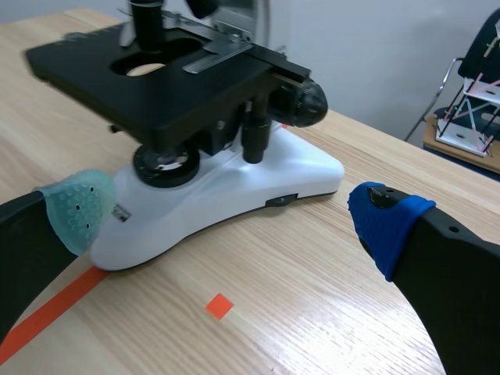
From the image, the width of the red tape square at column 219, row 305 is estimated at 19 mm.
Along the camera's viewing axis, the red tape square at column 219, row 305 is 289 mm out.
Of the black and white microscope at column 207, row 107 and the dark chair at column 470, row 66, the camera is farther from the dark chair.
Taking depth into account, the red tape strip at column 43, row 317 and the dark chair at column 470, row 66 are 1223 mm apart.
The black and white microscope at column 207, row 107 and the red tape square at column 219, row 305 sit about 189 mm from each other.
